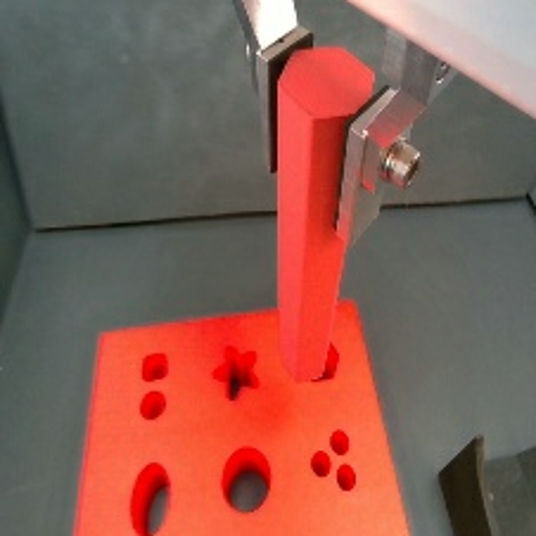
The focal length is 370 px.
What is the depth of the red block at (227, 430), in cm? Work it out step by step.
Actual span ≈ 22.7 cm
Edge pixels: (88, 430), (383, 430)
Span in pixels = 383 − 88 = 295 px
Distance = focal length × actual span ÷ span in pixels = 370 × 22.7 ÷ 295 = 28.5 cm
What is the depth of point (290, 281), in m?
0.171
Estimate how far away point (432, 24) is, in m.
0.072
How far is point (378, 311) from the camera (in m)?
0.410
